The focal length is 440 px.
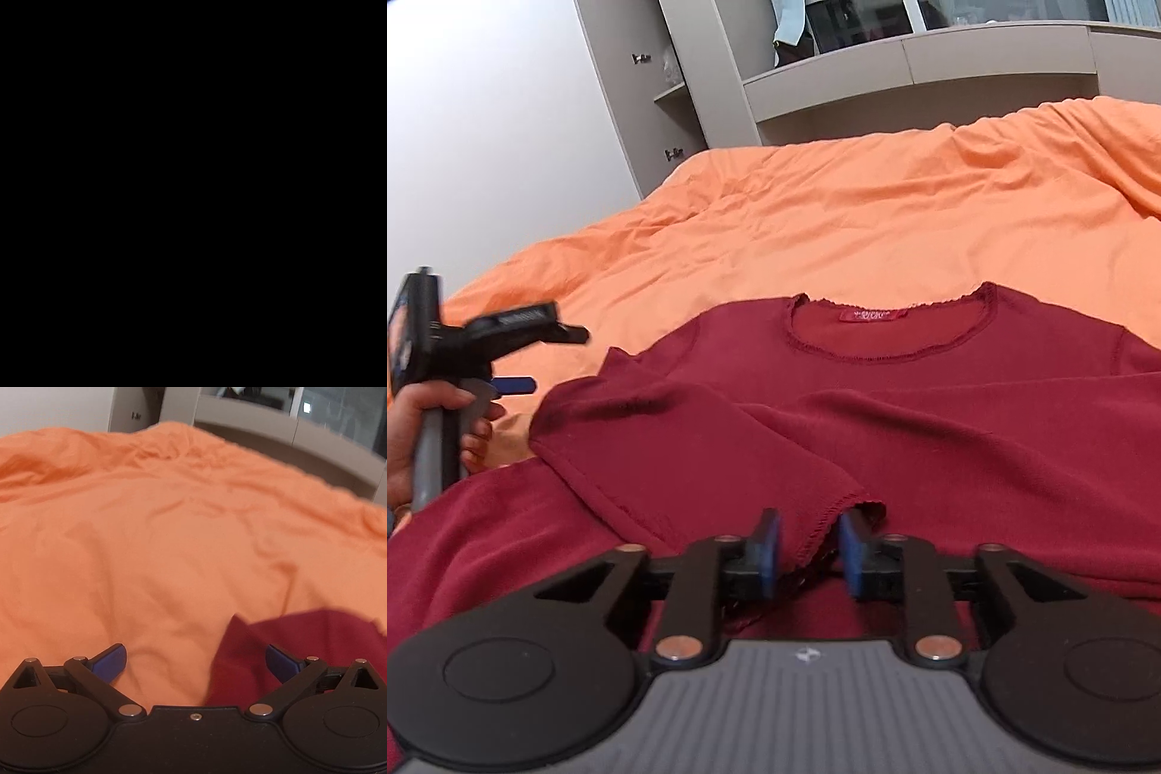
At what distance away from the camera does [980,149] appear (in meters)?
0.583

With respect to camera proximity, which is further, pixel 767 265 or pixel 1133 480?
pixel 767 265

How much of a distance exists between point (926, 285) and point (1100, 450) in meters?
0.250

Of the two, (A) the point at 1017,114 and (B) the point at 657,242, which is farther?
(B) the point at 657,242

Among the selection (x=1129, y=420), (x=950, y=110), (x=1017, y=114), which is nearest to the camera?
(x=1129, y=420)

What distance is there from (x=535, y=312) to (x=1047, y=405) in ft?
1.094

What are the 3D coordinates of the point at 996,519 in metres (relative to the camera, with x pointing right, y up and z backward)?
(0.086, -0.051, -0.149)

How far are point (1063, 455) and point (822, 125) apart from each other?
189.1cm

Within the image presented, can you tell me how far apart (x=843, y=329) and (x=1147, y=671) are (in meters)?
0.316

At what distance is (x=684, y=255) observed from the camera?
76.8cm

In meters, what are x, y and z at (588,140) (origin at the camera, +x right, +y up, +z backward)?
(-0.827, 1.086, -1.588)

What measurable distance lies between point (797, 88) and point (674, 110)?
30.20 inches

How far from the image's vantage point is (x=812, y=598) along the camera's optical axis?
6.03 inches

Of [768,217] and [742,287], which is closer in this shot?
[742,287]

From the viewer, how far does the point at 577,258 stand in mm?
853

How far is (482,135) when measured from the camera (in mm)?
1211

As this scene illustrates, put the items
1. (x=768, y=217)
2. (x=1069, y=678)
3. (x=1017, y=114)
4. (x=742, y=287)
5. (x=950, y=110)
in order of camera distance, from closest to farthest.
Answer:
(x=1069, y=678)
(x=742, y=287)
(x=1017, y=114)
(x=768, y=217)
(x=950, y=110)

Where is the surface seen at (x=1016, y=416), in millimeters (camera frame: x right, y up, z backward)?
(117, -13, -190)

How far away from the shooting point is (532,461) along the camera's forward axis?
301mm

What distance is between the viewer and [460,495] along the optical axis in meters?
0.232

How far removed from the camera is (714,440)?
255 mm

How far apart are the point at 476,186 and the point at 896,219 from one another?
155.2 centimetres

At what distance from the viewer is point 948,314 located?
12.18 inches
